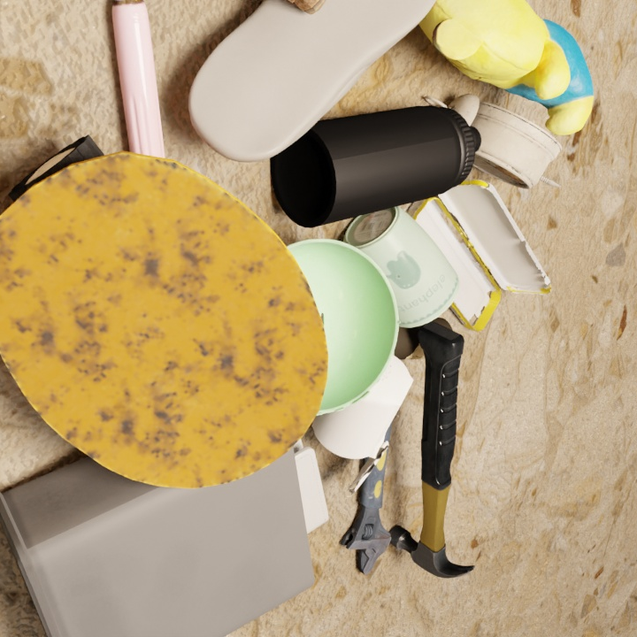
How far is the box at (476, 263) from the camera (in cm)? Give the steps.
Edges: (414, 204), (483, 329)
True span parallel to the image plane ≈ 15.6 cm
Span in pixels = √((483 - 414)² + (329 - 204)²) = 143 px
Focal length ≈ 810 px
Depth = focal length · true span / span in pixels = 810 · 15.6 / 143 = 88.4 cm
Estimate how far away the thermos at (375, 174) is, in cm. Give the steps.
Edges: (270, 183), (479, 133)
True span parallel to the image plane ≈ 19.3 cm
Span in pixels = √((479 - 270)² + (183 - 133)²) = 215 px
Depth = focal length · true span / span in pixels = 810 · 19.3 / 215 = 72.7 cm
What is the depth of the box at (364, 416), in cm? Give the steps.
Edges: (325, 449), (412, 377)
True span parallel to the image plane ≈ 11.3 cm
Span in pixels = √((412 - 325)² + (449 - 377)²) = 113 px
Depth = focal length · true span / span in pixels = 810 · 11.3 / 113 = 81.0 cm
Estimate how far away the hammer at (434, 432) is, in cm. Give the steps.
Edges: (429, 322), (441, 577)
True span parallel to the image plane ≈ 27.8 cm
Span in pixels = √((441 - 429)² + (577 - 322)²) = 255 px
Depth = focal length · true span / span in pixels = 810 · 27.8 / 255 = 88.3 cm
